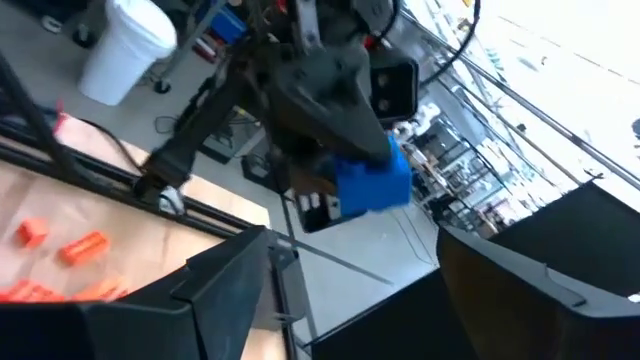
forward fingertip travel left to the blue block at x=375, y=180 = 4.1cm
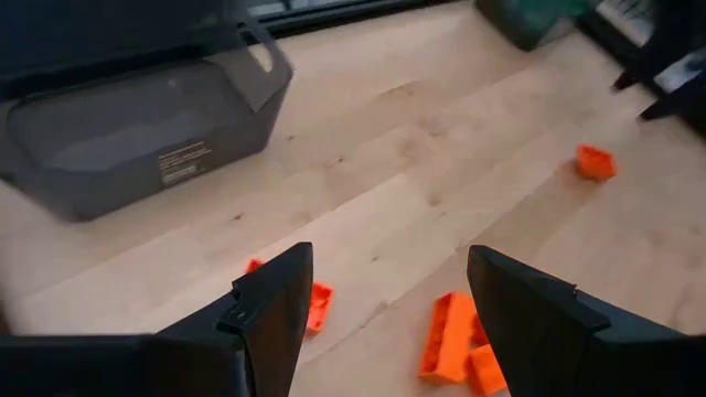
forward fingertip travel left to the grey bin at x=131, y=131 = 20.7cm
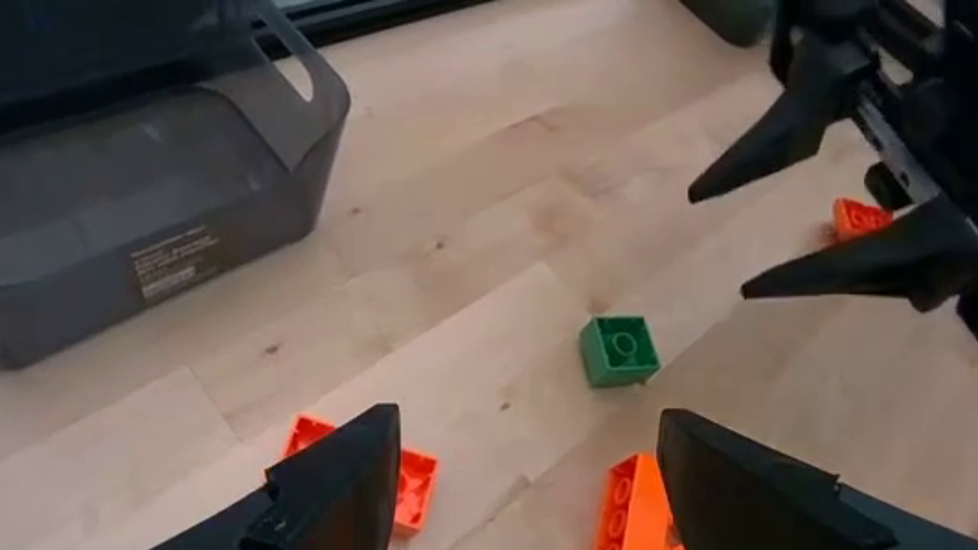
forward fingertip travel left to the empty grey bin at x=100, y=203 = 21.2cm
